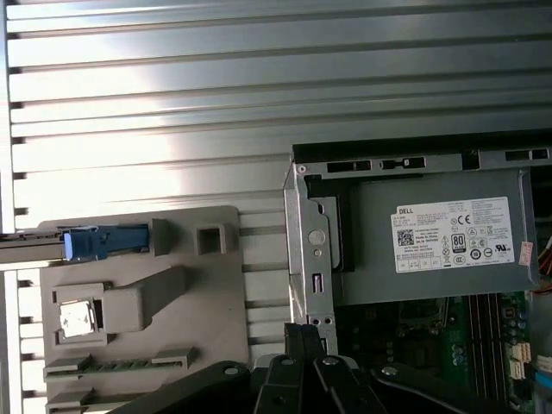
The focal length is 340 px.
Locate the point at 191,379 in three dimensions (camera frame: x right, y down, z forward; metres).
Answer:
(-0.025, 0.049, 0.099)

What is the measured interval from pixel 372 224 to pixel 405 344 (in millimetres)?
200

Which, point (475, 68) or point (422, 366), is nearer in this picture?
point (422, 366)

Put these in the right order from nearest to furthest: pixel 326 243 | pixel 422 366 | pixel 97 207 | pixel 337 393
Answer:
1. pixel 337 393
2. pixel 326 243
3. pixel 422 366
4. pixel 97 207

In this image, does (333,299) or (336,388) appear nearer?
(336,388)

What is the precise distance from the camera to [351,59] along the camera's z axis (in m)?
0.383

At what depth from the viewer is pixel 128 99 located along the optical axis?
1.246 ft

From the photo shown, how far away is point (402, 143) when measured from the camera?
208 millimetres

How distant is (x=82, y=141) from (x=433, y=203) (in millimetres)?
363

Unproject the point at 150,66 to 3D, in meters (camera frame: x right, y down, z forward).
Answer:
(-0.141, -0.163, 0.381)

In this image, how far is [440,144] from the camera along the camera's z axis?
20.8cm

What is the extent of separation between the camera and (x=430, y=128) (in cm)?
38.0

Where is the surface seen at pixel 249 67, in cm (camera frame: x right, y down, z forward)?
(-2.9, -16.1, 38.2)

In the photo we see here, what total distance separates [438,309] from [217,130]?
0.986ft

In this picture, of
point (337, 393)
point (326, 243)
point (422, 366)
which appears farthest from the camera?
point (422, 366)

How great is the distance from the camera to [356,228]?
0.216 meters

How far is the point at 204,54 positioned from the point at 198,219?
7.32 inches

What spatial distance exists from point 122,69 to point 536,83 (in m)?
0.469

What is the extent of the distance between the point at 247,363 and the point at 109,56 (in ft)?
1.224

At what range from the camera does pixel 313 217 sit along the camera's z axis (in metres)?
0.203

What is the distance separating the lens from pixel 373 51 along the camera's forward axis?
38.3cm

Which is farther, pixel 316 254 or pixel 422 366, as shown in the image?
pixel 422 366

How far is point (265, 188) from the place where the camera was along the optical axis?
1.236 ft
